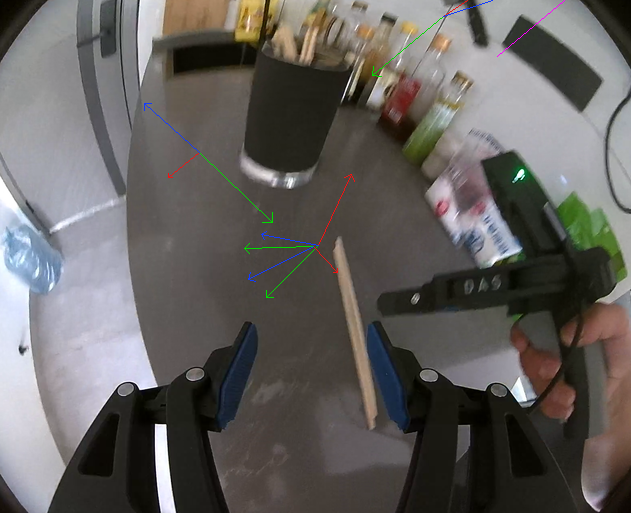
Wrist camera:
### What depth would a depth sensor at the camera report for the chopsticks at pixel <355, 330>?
It's 234 mm away.

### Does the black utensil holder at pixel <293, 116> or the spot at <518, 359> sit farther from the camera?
The more distant is the spot at <518, 359>.

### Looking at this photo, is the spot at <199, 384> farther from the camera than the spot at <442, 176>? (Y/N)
N

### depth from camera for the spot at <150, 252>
Roughly 218 mm from the viewpoint.

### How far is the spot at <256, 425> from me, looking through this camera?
Approximately 170 mm.

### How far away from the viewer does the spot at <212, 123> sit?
I'd say 347 mm.

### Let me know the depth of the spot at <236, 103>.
It's about 394 mm away.

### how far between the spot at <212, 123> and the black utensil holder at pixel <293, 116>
approx 199 mm

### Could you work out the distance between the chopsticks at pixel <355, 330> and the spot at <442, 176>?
My estimate is 284 mm.

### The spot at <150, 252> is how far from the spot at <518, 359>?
About 532 mm apart.

